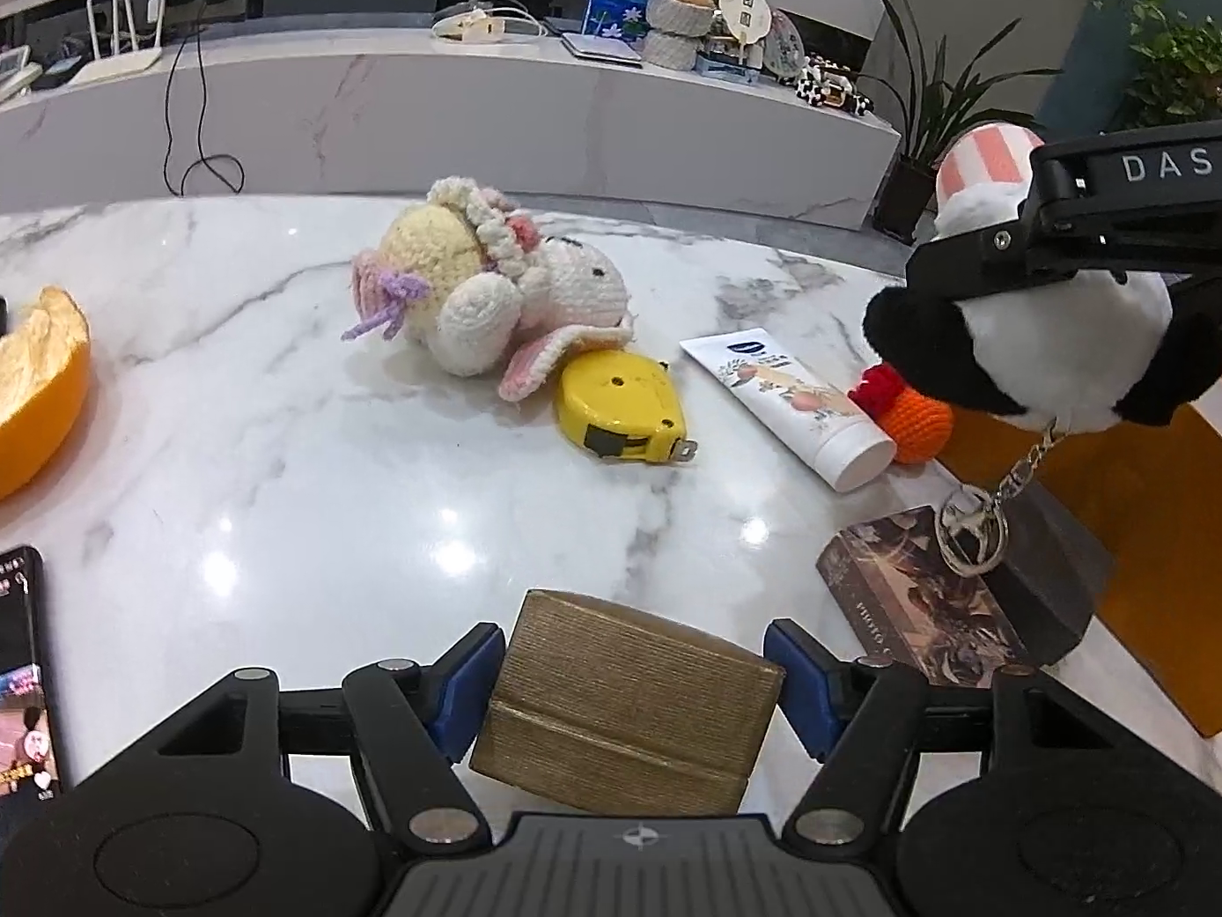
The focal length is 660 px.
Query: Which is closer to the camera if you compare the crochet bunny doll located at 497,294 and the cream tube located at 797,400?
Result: the crochet bunny doll
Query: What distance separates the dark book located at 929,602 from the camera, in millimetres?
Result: 226 mm
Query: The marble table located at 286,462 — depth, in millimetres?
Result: 226 mm
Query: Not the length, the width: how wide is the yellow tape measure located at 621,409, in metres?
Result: 0.051 m
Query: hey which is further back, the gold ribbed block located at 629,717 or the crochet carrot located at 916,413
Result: the crochet carrot
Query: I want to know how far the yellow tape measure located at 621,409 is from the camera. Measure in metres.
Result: 0.261 m
